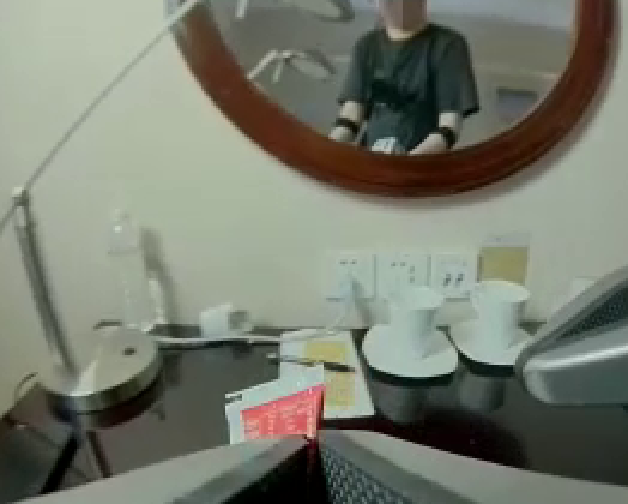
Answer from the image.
1. Check if the spot at (514, 15) is closer to camera than the spot at (526, 310).
Yes
2. which is nearer, the spot at (379, 258) or the spot at (425, 356)
The spot at (425, 356)
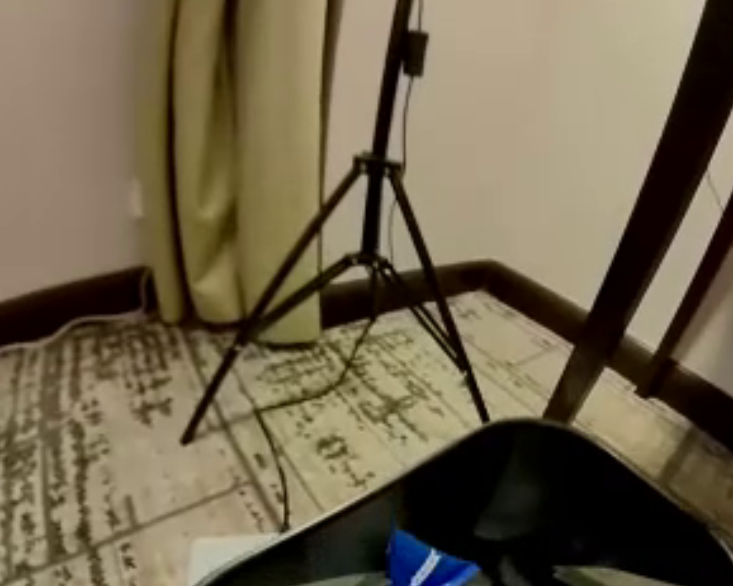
3. Check if the spot at (498, 156) is closer to camera than the spot at (338, 381).
No
4. which is nearer, the spot at (703, 244) or the spot at (582, 338)
The spot at (582, 338)
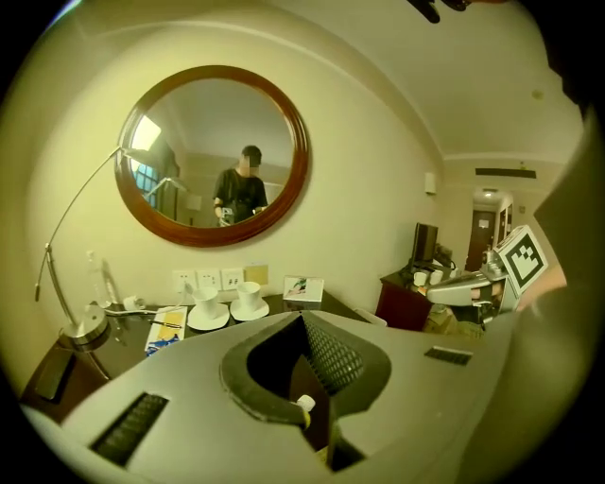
5. Check if the spot at (219, 217) is closer to camera than the spot at (310, 214).
Yes
6. which is nearer, the spot at (401, 202) or the spot at (293, 283)
The spot at (293, 283)
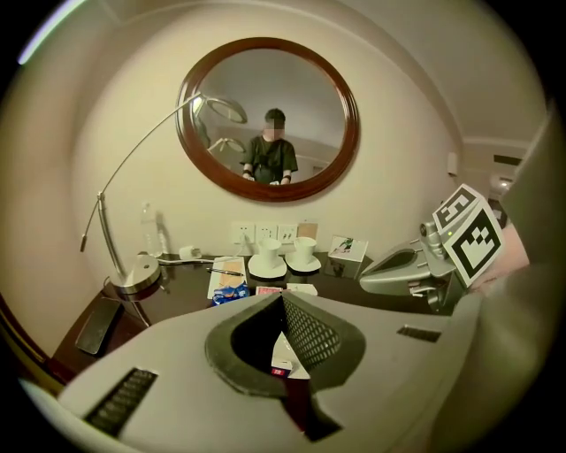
7. Check if the spot at (206, 275) is closer to camera than the spot at (240, 215).
Yes
8. which is nearer, the spot at (363, 203) or the spot at (237, 182)
The spot at (237, 182)
